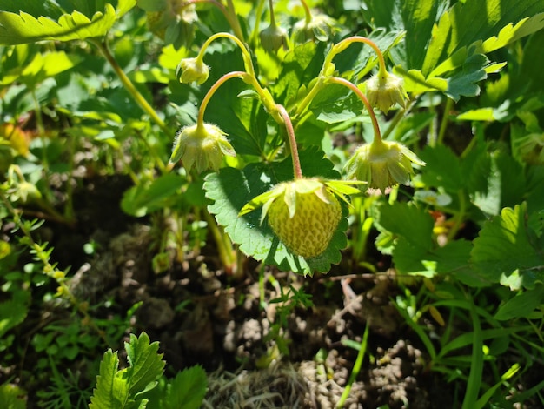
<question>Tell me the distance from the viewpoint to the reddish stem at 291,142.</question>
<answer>around 21.4cm</answer>
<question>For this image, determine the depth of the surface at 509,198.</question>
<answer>around 26.7cm</answer>
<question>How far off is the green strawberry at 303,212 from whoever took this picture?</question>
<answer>around 21.1cm</answer>
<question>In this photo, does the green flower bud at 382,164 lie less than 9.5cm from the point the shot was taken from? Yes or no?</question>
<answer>no</answer>
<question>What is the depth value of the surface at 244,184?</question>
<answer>around 24.1cm</answer>
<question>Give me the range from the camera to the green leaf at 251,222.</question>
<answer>around 23.0cm</answer>
